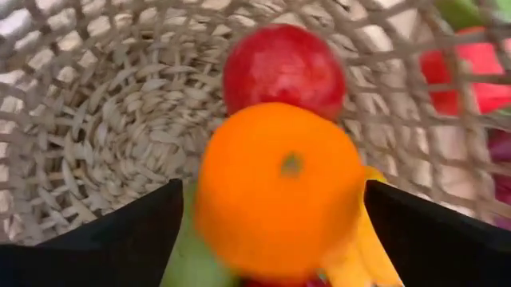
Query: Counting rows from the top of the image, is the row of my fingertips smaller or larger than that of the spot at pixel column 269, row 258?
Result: Smaller.
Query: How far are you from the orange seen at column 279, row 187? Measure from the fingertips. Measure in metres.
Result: Approximately 0.008 metres.
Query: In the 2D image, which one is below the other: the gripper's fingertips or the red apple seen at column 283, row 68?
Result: The gripper's fingertips.
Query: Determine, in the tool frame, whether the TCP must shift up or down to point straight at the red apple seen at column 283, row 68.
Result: Up.
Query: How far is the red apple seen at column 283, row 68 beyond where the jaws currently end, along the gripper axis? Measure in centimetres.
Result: Approximately 5.4 centimetres.
